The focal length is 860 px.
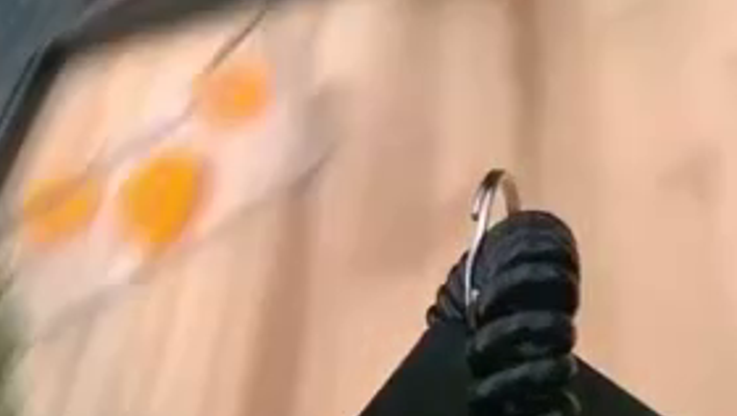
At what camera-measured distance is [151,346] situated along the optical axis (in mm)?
468

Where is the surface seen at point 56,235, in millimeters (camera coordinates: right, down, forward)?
(-203, 18, 565)

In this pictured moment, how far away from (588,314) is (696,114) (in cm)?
12.1

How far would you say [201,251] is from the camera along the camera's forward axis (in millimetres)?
499

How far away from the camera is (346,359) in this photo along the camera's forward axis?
40.8 cm

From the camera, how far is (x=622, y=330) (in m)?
0.357

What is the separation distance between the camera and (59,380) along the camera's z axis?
481 mm

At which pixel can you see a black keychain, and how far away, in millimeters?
(519, 369), 85 millimeters

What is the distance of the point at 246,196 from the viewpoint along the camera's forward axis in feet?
1.678

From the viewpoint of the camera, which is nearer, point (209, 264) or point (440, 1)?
point (209, 264)

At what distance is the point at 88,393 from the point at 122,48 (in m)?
0.316

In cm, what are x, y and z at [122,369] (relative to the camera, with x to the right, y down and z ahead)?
(-13.3, 8.8, 46.6)

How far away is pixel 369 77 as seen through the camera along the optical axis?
0.534 meters

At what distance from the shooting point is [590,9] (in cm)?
48.7

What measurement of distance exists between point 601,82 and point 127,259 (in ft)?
0.966

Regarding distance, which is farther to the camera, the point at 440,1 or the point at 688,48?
the point at 440,1

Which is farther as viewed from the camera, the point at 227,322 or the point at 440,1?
the point at 440,1

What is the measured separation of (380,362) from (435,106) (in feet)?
0.535
